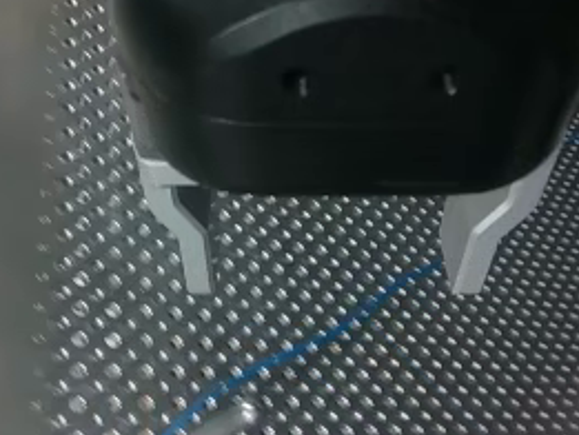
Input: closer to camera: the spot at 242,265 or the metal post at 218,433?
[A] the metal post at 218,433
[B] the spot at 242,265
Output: A
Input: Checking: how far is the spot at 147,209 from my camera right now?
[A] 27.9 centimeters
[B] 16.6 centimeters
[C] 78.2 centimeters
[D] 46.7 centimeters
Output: D
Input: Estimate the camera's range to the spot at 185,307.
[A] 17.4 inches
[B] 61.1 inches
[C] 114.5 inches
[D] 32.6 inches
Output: A
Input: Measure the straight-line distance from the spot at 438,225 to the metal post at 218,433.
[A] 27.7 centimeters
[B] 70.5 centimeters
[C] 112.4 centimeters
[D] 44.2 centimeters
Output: A
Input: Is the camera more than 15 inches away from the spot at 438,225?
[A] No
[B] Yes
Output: B
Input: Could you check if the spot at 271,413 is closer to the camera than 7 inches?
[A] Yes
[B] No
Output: B
